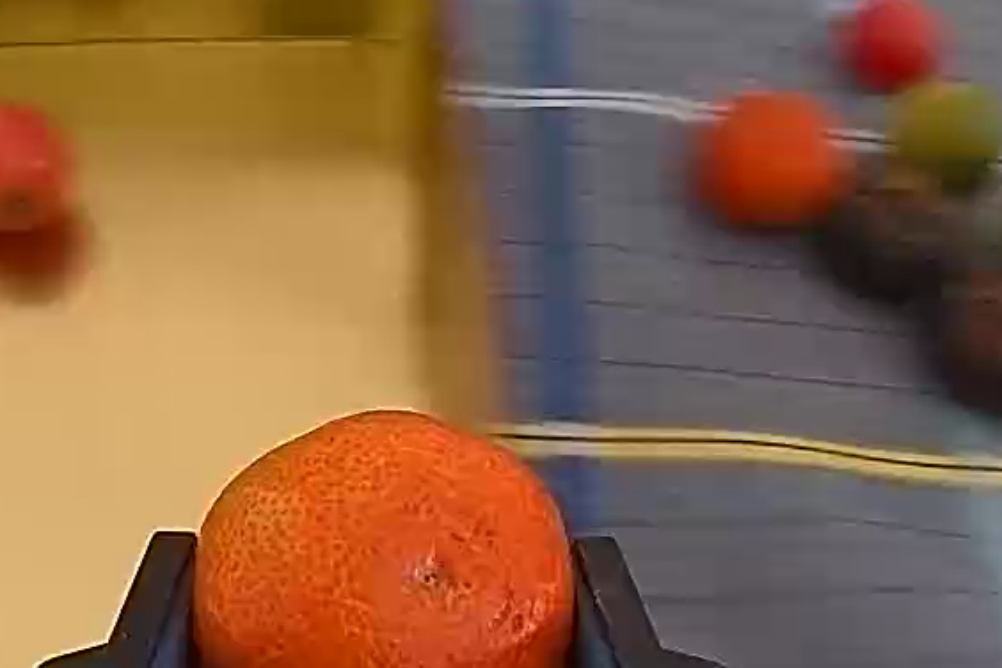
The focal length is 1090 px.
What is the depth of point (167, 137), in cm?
28.9
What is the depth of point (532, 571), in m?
0.101
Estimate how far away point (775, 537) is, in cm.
21.9
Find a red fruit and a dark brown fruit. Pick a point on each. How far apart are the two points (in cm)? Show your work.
Red fruit: at (2, 171), depth ≈ 24.7 cm
Dark brown fruit: at (999, 331), depth ≈ 22.7 cm
Offset across the image ≈ 23.7 cm
Depth offset = 24.7 - 22.7 = 2.0 cm
Distance = √(offset across the image² + depth offset²) = √(23.7² + 2.0²) = 23.8 cm
